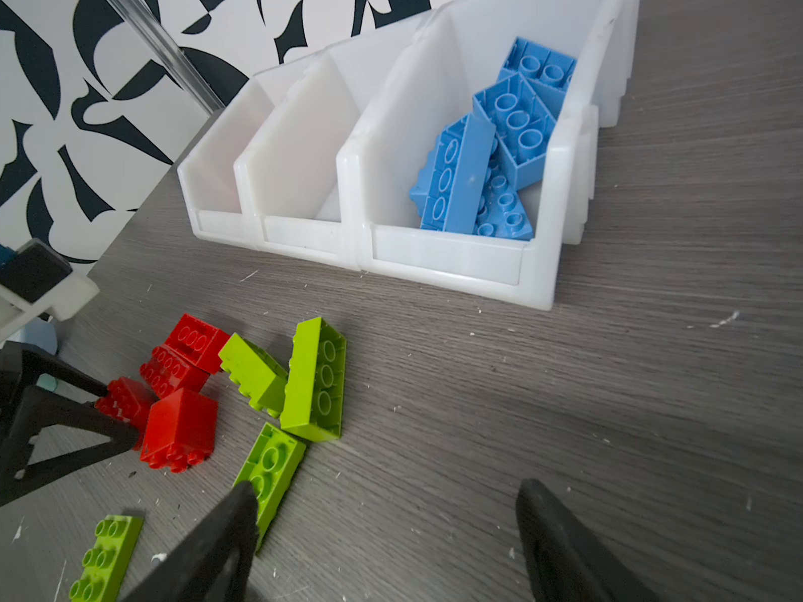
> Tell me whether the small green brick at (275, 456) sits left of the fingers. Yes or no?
yes
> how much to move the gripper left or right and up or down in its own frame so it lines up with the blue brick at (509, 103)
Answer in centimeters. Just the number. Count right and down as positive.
[7.8, -9.7]
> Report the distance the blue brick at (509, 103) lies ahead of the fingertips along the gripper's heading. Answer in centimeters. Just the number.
18.0
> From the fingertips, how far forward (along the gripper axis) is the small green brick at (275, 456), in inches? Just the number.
3.4
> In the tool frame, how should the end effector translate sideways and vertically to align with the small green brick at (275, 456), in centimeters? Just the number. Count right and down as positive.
[-6.8, 8.5]
